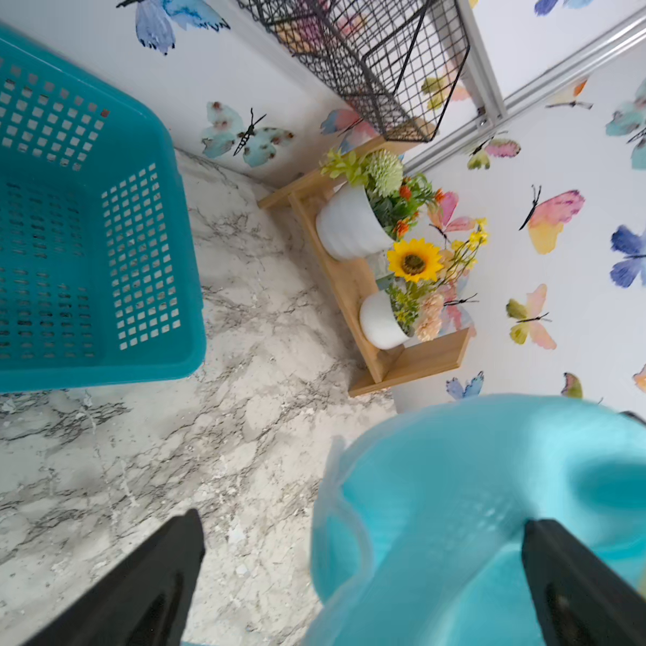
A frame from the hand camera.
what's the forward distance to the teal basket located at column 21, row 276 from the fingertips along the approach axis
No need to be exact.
0.25 m
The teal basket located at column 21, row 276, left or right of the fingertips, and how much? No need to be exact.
0.30 m left
